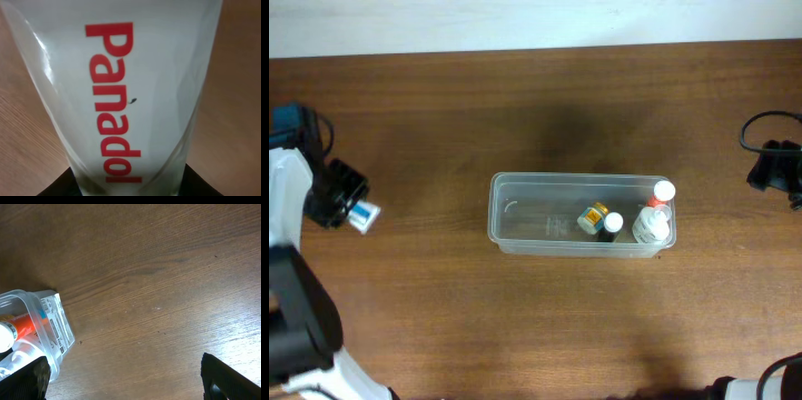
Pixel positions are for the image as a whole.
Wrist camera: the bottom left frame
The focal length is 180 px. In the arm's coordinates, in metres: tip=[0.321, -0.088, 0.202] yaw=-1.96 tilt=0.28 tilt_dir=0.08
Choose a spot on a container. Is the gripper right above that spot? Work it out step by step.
Container: at (33, 313)
Spot straight below the gripper: (135, 300)
Gap right in the image ≈ -0.125 m
Gap up in the image ≈ -0.003 m
Image right, in the arm's axes = (cos(yaw), sin(yaw)) = (cos(-1.96), sin(-1.96)) = (-0.379, -0.925)
Image up, in the arm's axes = (-sin(yaw), cos(yaw)) = (0.925, -0.379)
Move = gap right × image right + gap up × image up = -0.125 × (-0.379, -0.925) + (-0.003) × (0.925, -0.379) = (0.045, 0.117) m
New position = tip + move = (0.321, -0.088) + (0.045, 0.117) = (0.366, 0.029) m
Distance to move = √(0.045² + 0.117²) = 0.125 m
Lined up (within 0.02 m)? 0.125 ≥ 0.02, so no
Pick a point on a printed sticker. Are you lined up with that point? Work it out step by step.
Printed sticker: at (57, 328)
Spot straight below the gripper: (135, 300)
Gap right in the image ≈ -0.116 m
Gap up in the image ≈ -0.038 m
Image right, in the arm's axes = (cos(yaw), sin(yaw)) = (cos(-1.96), sin(-1.96)) = (-0.379, -0.925)
Image up, in the arm's axes = (-sin(yaw), cos(yaw)) = (0.925, -0.379)
Move = gap right × image right + gap up × image up = -0.116 × (-0.379, -0.925) + (-0.038) × (0.925, -0.379) = (0.009, 0.122) m
New position = tip + move = (0.321, -0.088) + (0.009, 0.122) = (0.330, 0.034) m
Distance to move = √(0.009² + 0.122²) = 0.122 m
Lined up (within 0.02 m)? 0.122 ≥ 0.02, so no
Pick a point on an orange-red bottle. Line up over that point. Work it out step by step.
Orange-red bottle: at (11, 330)
Spot straight below the gripper: (135, 300)
Gap right in the image ≈ -0.127 m
Gap up in the image ≈ -0.013 m
Image right, in the arm's axes = (cos(yaw), sin(yaw)) = (cos(-1.96), sin(-1.96)) = (-0.379, -0.925)
Image up, in the arm's axes = (-sin(yaw), cos(yaw)) = (0.925, -0.379)
Move = gap right × image right + gap up × image up = -0.127 × (-0.379, -0.925) + (-0.013) × (0.925, -0.379) = (0.036, 0.122) m
New position = tip + move = (0.321, -0.088) + (0.036, 0.122) = (0.357, 0.034) m
Distance to move = √(0.036² + 0.122²) = 0.127 m
Lined up to begin with (within 0.02 m)? 0.127 ≥ 0.02, so no
